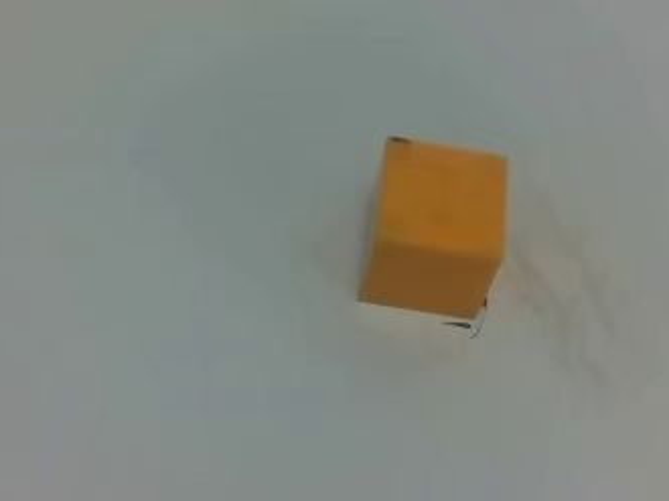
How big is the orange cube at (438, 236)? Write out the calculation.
Physical span ≈ 5.4 cm
Edge pixels: (425, 310), (454, 149)
Span in the image = √((454 − 425)² + (310 − 149)²) = 164 px
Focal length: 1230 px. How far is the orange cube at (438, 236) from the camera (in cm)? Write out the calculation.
Depth = focal length × physical span / span in the image = 1230 × 5.4 / 164 = 40.5 cm
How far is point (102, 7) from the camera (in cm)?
46.6
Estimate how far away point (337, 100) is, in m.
0.45
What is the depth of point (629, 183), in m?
0.44
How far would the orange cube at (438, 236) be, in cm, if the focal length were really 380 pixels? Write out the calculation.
Depth = focal length × physical span / span in the image = 380 × 5.4 / 164 = 12.5 cm
